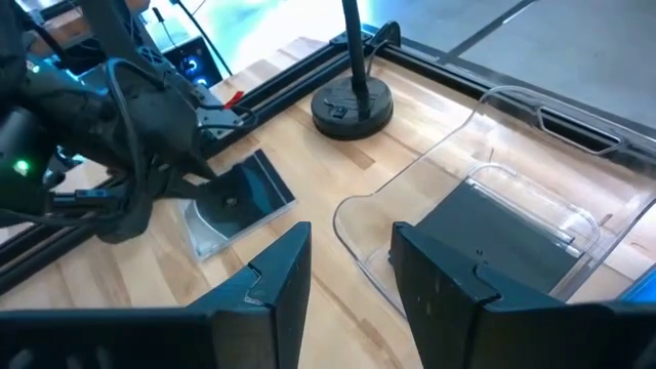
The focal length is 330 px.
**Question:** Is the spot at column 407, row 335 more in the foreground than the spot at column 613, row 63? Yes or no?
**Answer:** yes

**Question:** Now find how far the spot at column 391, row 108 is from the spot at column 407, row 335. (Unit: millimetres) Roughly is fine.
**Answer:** 327 mm

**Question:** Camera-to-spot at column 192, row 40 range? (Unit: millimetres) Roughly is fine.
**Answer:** 1629 mm

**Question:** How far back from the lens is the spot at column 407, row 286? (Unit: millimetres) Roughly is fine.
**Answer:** 91 mm

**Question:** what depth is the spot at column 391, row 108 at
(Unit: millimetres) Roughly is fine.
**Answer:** 516 mm

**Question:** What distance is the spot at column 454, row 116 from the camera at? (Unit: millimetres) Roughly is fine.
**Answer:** 496 mm

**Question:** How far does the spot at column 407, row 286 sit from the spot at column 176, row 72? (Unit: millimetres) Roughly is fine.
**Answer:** 465 mm

